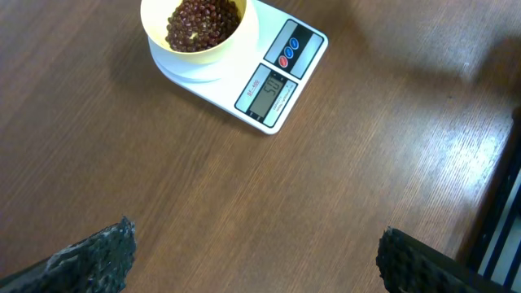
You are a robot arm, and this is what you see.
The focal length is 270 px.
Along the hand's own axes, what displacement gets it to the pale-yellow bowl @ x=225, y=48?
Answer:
left: 4.0 centimeters, up: 4.1 centimeters, forward: 24.3 centimeters
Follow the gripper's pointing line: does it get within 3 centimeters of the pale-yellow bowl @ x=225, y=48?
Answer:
no
